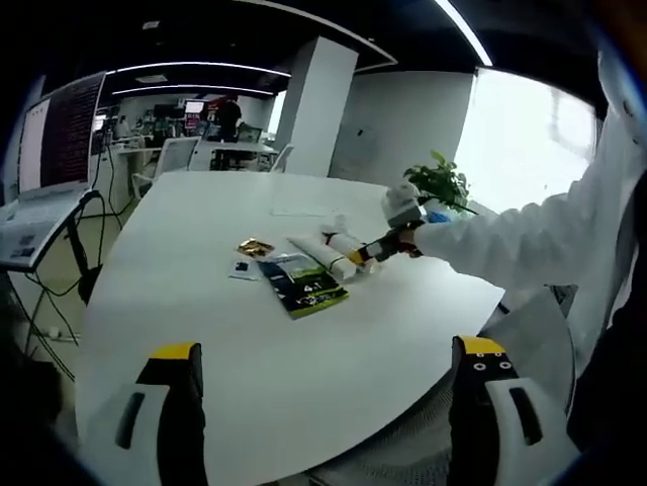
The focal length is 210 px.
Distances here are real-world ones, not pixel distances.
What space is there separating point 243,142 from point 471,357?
12.270ft

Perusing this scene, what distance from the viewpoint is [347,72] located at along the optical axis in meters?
2.49

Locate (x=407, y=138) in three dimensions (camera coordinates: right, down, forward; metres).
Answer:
(1.205, -1.554, 2.757)

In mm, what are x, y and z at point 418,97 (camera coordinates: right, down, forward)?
(1374, -2185, 2469)

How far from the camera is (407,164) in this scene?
282.1cm

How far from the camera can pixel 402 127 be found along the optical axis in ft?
9.18

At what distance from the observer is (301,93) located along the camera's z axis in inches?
97.09

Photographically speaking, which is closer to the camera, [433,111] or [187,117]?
[433,111]

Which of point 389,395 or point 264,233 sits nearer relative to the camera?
point 389,395

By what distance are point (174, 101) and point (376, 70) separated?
4.99m

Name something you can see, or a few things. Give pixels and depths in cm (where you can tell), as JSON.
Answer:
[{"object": "white pillar", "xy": [315, 106], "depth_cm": 264.6}, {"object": "round white table", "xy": [253, 344], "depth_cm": 24.2}, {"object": "white sleeve", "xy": [526, 238]}, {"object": "potted plant", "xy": [441, 184], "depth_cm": 98.8}]

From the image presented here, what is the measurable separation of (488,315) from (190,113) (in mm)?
5880

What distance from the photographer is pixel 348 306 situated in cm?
35.1

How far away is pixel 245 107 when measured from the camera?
5.14 meters

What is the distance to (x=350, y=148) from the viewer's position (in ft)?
12.39

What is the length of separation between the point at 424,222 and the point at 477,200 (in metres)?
2.40

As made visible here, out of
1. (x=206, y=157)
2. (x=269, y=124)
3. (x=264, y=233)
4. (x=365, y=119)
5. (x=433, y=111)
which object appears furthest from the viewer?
(x=269, y=124)

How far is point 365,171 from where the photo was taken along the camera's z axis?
3533 millimetres
